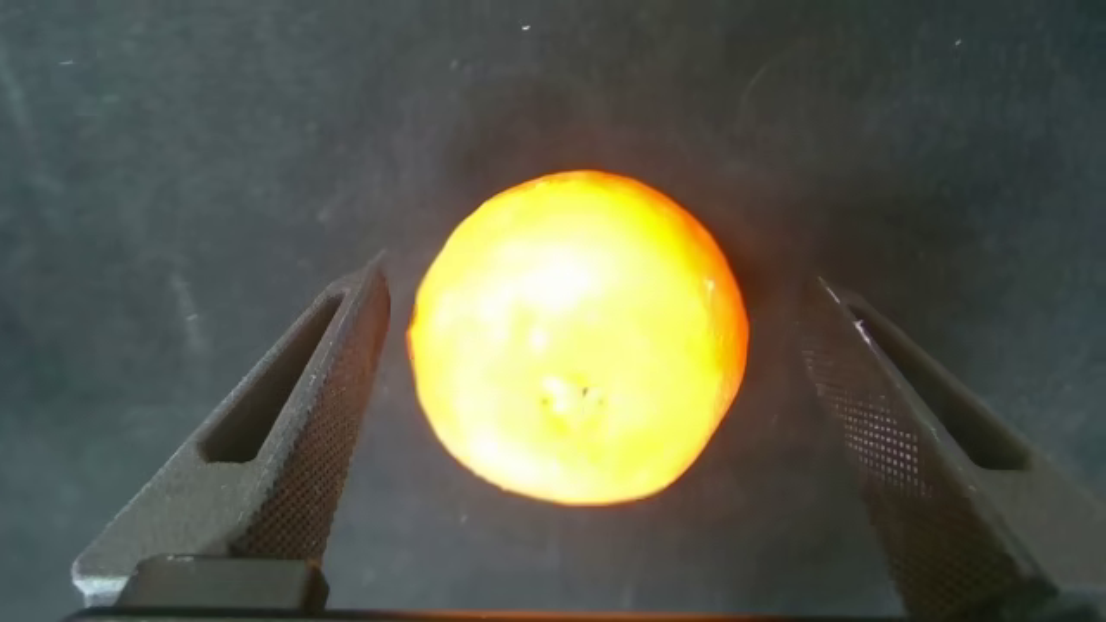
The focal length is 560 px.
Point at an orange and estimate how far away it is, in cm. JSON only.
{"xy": [578, 334], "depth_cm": 10.2}
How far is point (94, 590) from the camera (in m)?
0.065
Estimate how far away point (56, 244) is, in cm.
15.8
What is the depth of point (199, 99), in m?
0.134
